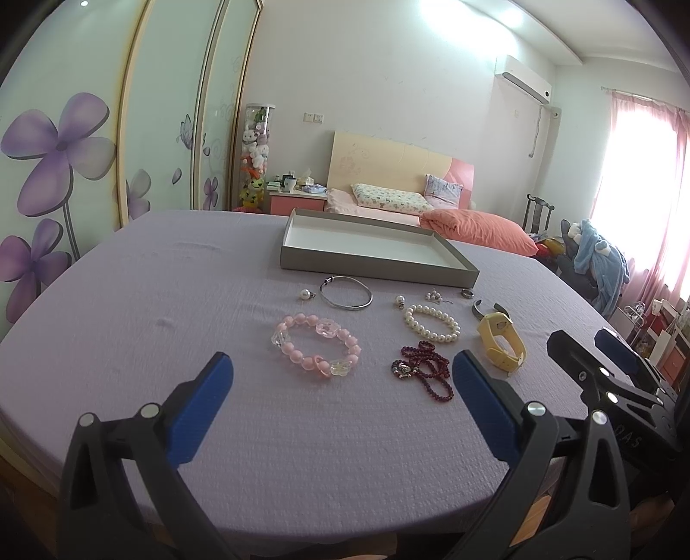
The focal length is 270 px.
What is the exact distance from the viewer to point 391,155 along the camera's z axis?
2224 millimetres

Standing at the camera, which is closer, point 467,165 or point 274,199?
point 274,199

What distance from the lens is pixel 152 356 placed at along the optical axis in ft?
0.634

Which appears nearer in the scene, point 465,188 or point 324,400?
point 324,400

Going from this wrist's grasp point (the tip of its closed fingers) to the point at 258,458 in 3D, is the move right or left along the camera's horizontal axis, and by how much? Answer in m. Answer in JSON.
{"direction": "left", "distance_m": 0.058}

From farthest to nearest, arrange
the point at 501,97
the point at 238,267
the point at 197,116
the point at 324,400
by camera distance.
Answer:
1. the point at 501,97
2. the point at 197,116
3. the point at 238,267
4. the point at 324,400

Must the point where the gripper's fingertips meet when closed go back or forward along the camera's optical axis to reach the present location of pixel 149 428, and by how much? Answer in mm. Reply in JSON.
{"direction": "back", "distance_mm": 78}

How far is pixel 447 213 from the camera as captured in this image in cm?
151.0

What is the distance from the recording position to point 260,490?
4.91 inches

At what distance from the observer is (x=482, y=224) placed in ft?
4.626

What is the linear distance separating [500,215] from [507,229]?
5.470 feet

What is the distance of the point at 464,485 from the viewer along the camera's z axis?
0.140m

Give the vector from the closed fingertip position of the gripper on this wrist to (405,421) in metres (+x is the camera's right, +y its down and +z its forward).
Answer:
(0.051, 0.082, 0.063)

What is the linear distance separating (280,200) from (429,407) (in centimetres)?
205.1

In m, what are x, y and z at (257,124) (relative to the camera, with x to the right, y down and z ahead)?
(-0.703, -1.281, 1.805)

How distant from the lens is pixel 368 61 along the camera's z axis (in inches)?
70.27

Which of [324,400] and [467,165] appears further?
[467,165]

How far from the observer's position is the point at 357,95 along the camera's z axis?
195.6 cm

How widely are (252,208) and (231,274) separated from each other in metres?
1.968

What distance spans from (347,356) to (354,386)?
31 millimetres

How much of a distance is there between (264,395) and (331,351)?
0.271 ft

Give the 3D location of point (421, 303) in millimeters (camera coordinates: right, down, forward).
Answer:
(110, 32, 360)

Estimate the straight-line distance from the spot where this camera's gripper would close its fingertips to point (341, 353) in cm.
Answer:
12.8

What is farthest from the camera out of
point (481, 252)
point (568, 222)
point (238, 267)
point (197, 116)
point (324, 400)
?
point (568, 222)

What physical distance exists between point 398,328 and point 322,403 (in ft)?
0.458

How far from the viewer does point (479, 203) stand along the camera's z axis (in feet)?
8.651

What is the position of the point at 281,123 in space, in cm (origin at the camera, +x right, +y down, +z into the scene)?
(-54.7, -139.4, 199.5)
